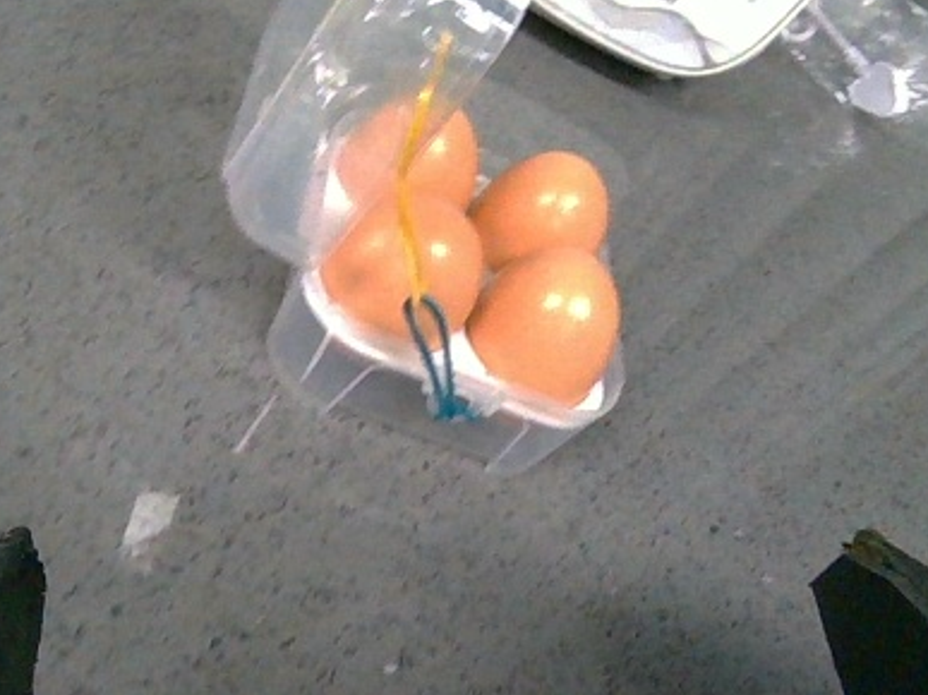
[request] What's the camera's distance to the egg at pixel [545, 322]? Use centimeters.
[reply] about 25.3 centimetres
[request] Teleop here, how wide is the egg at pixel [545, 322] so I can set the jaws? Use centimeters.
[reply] about 3.7 centimetres
